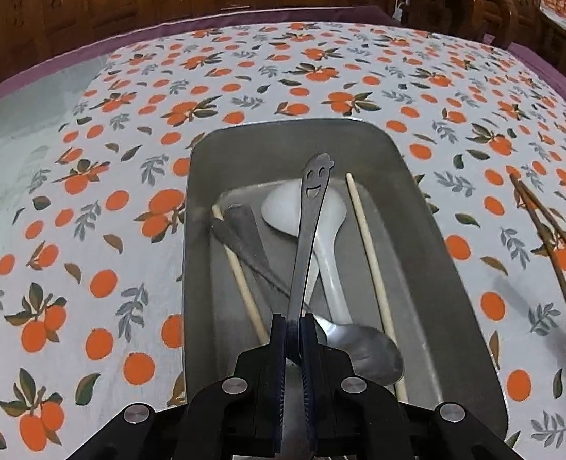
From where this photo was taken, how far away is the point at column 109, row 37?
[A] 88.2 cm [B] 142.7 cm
[A]
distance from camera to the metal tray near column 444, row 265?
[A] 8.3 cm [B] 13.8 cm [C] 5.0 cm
[B]
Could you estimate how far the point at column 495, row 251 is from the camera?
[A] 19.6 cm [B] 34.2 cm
[A]
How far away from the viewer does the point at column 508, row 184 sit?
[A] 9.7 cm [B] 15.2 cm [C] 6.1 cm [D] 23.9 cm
[D]
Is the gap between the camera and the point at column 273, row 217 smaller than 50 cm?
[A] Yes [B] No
[A]
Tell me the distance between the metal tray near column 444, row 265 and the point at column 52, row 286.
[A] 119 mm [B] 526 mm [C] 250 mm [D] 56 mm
[C]
